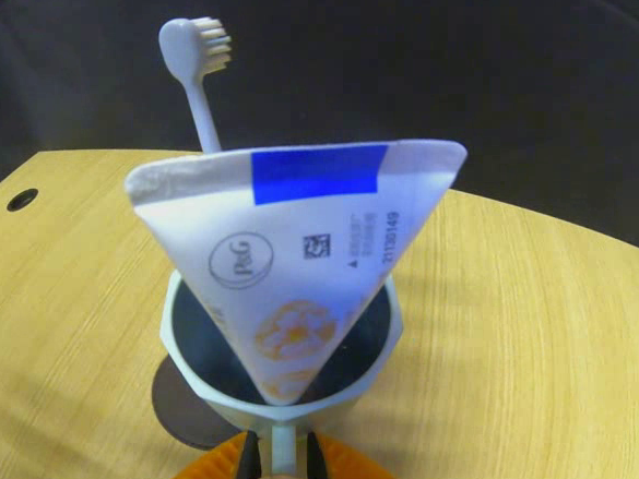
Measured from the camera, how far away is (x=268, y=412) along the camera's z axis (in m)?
0.089

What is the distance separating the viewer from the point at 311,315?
7.1 cm

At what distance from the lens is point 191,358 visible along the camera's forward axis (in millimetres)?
111

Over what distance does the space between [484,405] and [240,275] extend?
0.191 metres

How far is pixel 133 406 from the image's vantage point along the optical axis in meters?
0.167

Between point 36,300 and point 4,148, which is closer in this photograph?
point 36,300

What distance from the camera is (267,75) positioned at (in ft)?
0.961

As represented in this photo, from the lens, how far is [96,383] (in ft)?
0.575

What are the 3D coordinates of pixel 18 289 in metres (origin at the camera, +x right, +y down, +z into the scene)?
(-0.273, 0.041, 0.228)

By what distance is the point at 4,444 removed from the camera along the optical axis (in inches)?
4.82

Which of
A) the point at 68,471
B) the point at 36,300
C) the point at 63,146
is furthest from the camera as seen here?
the point at 63,146

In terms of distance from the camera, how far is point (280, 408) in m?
0.090

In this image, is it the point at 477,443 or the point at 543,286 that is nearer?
the point at 477,443

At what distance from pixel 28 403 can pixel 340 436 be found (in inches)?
8.47

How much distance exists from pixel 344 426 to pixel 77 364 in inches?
7.28

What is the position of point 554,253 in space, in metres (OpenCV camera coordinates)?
(0.218, 0.005, 0.270)

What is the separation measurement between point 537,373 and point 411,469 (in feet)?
0.376

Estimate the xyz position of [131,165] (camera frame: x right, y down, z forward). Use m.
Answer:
(-0.221, -0.110, 0.372)

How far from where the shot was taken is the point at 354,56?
257mm

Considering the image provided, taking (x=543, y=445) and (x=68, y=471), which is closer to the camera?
(x=68, y=471)

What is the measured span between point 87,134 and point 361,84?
0.387m

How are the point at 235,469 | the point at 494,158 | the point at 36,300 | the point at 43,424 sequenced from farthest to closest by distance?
the point at 494,158 → the point at 36,300 → the point at 43,424 → the point at 235,469

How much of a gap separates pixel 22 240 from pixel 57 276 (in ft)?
0.341
